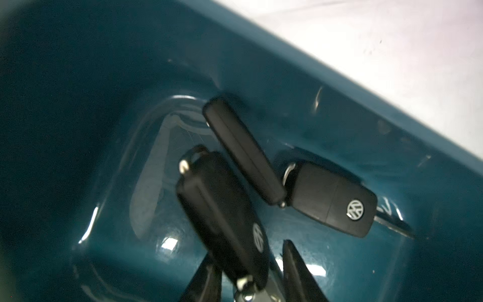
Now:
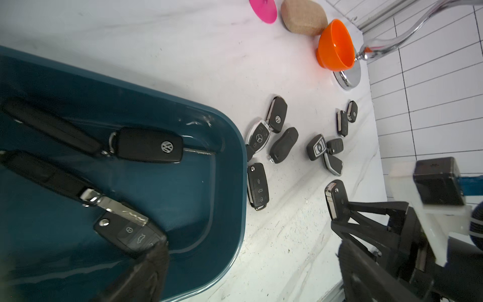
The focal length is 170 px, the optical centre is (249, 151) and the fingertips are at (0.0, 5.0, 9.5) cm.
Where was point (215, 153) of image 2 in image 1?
[412, 238]
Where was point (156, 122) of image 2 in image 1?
[347, 161]
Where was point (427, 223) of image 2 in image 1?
out of view
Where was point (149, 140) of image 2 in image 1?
[334, 192]
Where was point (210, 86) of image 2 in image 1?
[438, 111]
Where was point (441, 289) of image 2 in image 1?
out of view
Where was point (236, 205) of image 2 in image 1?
out of view
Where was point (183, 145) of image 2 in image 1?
[375, 211]
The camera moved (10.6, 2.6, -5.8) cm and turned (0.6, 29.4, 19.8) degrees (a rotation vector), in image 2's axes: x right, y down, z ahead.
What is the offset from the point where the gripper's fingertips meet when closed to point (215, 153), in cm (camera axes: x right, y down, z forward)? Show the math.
In image 1: (412, 238)
Lens distortion: small
Without the rotation = (412, 238) rotated by (-0.6, -29.4, -19.8) degrees = (307, 184)
Shift in x = 307 - 215 = 92 px
Pixels from centre = 307 - 249 = 58 px
Depth = (focal length * move right - pixels from centre * move ahead) / shift = (170 * 10.6 - 58 * (-5.8)) / 92 = (1802 - (-336.4)) / 92 = 2138.4 / 92 = 23.2 cm
Right of the camera = (x - centre x) * depth / focal length = (215 - 249) * 23.2 / 170 = -4.6 cm
Down from the camera = (y - centre y) * depth / focal length = (153 - 151) * 23.2 / 170 = 0.3 cm
From the fingertips = (right, down, depth) - fingertips = (-4.6, 0.3, 23.2) - (0.0, 5.0, 9.5) = (-4.6, -4.7, 13.7) cm
Between the fingers? no
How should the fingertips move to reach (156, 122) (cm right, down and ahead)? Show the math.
In image 1: (347, 161)
Lens distortion: small
Without the rotation = (347, 161) rotated by (-0.6, -29.4, -19.8) degrees = (250, 146)
Shift in x = 250 - 156 = 94 px
Pixels from centre = 250 - 249 = 1 px
Depth = (focal length * move right - pixels from centre * move ahead) / shift = (170 * 10.6 - 1 * (-5.8)) / 94 = (1802 - (-5.8)) / 94 = 1807.8 / 94 = 19.2 cm
Right of the camera ≈ -10.6 cm
Down from the camera ≈ -3.1 cm
From the fingertips = (right, down, depth) - fingertips = (-10.6, -3.1, 19.2) - (0.0, 5.0, 9.5) = (-10.6, -8.1, 9.7) cm
Between the fingers? no
